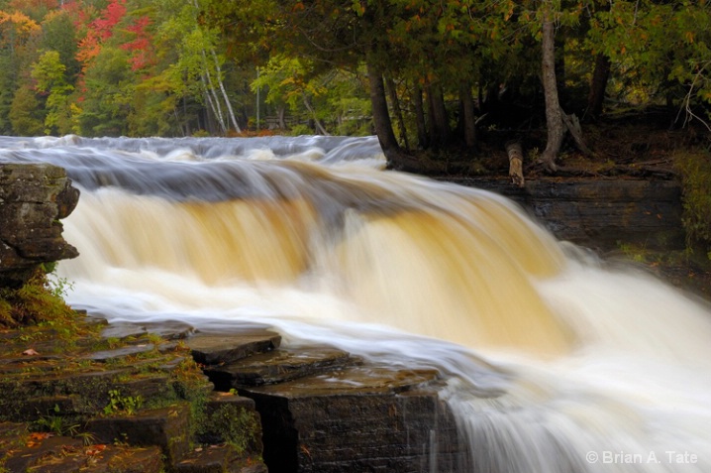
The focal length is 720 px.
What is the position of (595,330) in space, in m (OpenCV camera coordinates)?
(2.93, 1.15, 8.84)

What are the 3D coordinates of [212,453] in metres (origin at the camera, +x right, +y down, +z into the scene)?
(-0.84, 1.28, 4.27)

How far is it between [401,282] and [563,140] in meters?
5.63

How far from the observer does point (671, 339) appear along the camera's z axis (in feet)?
29.2

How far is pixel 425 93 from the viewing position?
15.3 m

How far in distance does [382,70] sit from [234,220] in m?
4.45

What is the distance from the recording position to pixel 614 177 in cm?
1147

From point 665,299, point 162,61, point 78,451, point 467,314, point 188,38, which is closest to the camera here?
point 78,451

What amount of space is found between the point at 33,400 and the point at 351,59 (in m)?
9.90

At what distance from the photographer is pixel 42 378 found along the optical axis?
4164 millimetres

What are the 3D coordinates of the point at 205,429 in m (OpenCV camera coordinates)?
(-0.92, 1.18, 4.43)

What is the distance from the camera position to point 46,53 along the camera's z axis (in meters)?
49.6

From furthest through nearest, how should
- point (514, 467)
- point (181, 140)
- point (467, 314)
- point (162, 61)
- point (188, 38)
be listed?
1. point (162, 61)
2. point (188, 38)
3. point (181, 140)
4. point (467, 314)
5. point (514, 467)

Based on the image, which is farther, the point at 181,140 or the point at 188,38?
the point at 188,38

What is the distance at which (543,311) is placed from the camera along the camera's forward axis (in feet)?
29.1

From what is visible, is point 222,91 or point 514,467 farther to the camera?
point 222,91

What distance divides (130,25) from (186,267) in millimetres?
40539

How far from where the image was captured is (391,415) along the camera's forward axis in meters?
4.89

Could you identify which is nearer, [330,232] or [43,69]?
[330,232]

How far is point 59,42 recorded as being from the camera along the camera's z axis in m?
51.2

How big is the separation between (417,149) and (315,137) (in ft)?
24.0

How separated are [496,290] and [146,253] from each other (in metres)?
4.25

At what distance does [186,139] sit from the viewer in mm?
21062
